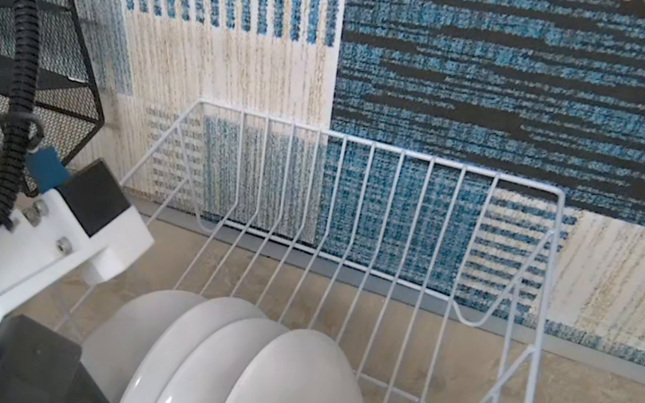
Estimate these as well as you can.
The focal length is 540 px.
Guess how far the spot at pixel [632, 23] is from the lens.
About 403 mm from the camera.
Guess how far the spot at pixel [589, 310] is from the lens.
About 518 mm from the camera.
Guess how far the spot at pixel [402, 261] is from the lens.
About 547 mm from the camera.
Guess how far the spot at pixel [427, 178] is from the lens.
About 493 mm from the camera.
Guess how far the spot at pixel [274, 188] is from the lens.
About 560 mm from the camera.
